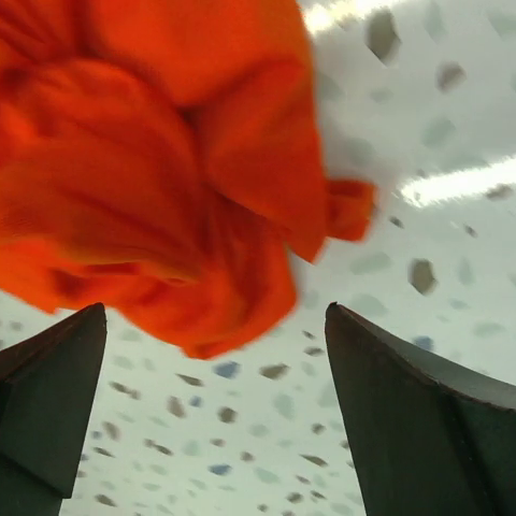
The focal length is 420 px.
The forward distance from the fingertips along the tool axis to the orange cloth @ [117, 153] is six centimetres.
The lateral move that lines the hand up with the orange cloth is four centimetres to the left.
